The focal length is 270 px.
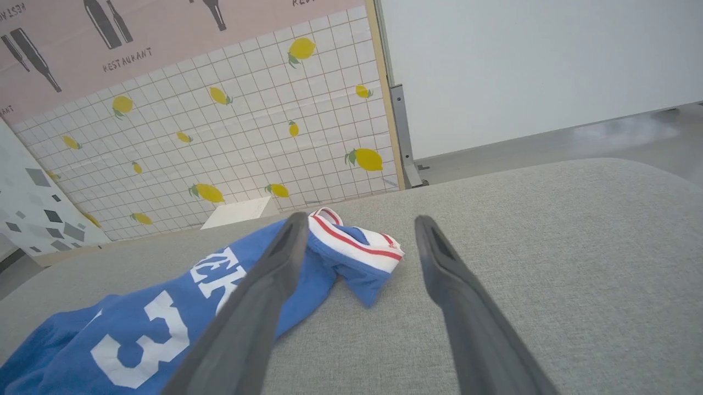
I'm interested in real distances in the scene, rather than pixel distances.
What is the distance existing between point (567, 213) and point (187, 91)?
0.928 meters

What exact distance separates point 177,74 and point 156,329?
78.8 centimetres

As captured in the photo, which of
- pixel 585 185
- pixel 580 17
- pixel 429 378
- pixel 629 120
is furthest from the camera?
pixel 629 120

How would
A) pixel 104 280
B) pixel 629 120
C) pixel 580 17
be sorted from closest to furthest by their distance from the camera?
pixel 104 280 → pixel 580 17 → pixel 629 120

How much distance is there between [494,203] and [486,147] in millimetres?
827

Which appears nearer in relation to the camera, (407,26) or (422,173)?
(407,26)

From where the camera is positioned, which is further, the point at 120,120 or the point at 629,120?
the point at 629,120

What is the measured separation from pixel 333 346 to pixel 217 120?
81.3 cm

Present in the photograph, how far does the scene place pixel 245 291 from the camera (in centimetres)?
7.0

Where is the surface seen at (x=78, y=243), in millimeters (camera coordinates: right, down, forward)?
(-1214, 212, 1149)

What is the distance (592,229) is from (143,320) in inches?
16.14

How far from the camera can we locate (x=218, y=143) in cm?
86.8

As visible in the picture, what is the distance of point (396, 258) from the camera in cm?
23.3

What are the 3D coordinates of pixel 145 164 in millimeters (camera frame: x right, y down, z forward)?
(-714, -107, 919)

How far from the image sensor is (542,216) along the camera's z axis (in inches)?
11.05

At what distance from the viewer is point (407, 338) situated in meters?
0.203

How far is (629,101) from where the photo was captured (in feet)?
3.042

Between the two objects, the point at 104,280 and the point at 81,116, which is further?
the point at 81,116

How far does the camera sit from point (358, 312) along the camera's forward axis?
0.756 feet

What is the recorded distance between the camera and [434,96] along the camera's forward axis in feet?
3.103

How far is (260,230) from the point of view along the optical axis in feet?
0.837

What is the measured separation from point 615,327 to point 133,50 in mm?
1079

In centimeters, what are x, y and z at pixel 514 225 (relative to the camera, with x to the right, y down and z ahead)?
(16.7, 3.1, 27.7)
